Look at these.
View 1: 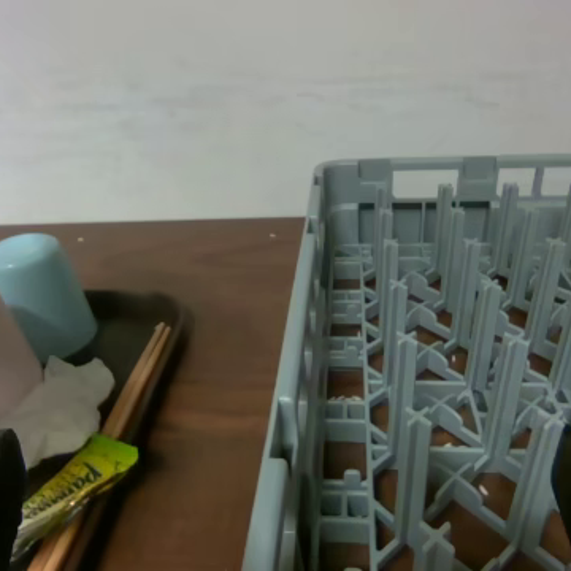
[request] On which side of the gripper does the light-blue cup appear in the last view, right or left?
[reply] left
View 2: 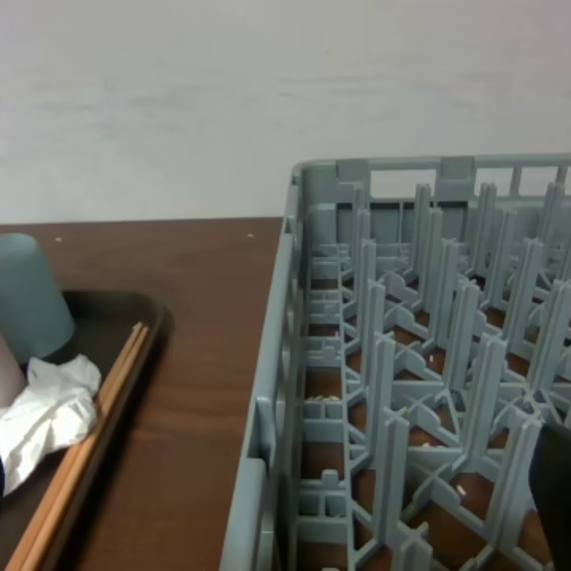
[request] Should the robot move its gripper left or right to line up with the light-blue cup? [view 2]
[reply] left
